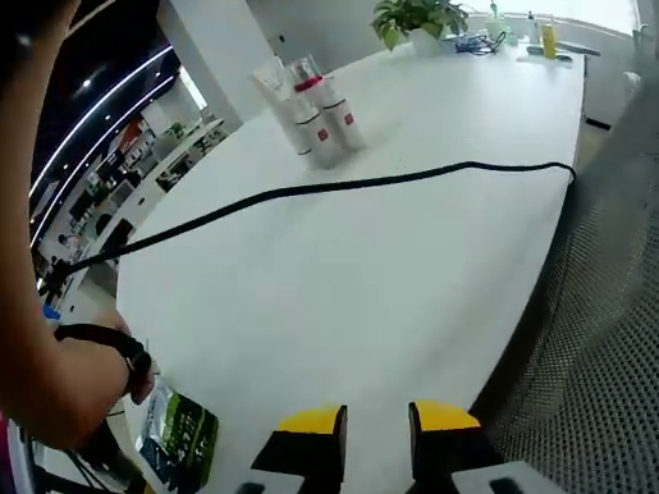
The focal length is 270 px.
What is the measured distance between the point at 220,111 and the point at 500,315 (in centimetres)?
312.7

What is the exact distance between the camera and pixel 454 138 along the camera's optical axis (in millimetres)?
311

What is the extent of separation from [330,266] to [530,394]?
19.4 cm

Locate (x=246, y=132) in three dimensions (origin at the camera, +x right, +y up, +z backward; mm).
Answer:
(-311, 417, -890)

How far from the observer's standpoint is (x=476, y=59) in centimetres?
59.8

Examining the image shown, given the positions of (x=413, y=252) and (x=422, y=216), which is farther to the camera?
(x=422, y=216)

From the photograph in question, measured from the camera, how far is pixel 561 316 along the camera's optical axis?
0.412 ft

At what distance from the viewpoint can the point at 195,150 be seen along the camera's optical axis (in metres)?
4.059

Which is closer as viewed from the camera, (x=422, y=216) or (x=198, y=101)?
(x=422, y=216)

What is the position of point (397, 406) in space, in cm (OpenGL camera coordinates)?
(4.0, -9.9, -14.3)

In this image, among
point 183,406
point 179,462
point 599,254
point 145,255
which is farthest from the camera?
point 145,255

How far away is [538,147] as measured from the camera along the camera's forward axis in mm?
238

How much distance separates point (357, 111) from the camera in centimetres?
52.5

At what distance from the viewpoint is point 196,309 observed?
0.313 metres

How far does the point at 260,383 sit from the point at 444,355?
14.9cm

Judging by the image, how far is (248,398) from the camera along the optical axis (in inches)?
7.67

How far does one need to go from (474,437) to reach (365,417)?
0.100 m

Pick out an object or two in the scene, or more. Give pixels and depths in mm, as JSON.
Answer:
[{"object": "white table", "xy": [374, 251], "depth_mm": 238}]
